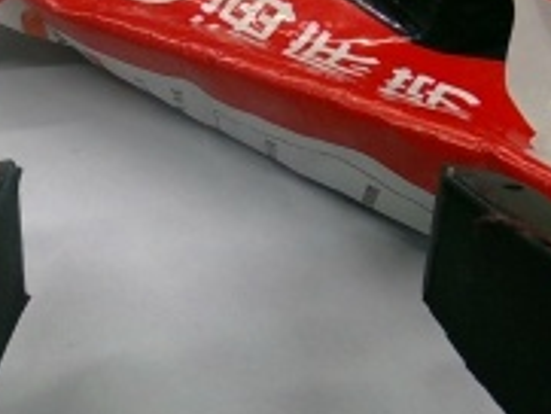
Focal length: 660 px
How far off is the spot at pixel <74, 406> from whoever took this picture in inches? No need to be exact. -> 4 inches
From this vantage point, how far off is the spot at pixel <50, 171> in inches? No need to be exact. -> 5 inches
Tell me the distance between the camera and the spot at pixel <515, 120>. Use inches. No need to be exact. -> 5 inches
Let me know the depth of the spot at pixel <284, 391>. Use inches. No need to be exact. -> 5 inches
Give me the range from the camera to the spot at pixel <214, 98>. Use inches. No need to be exact. -> 5 inches
What's the distance to the spot at pixel <342, 351> from the camera position in inches? No need to be exact. -> 5 inches
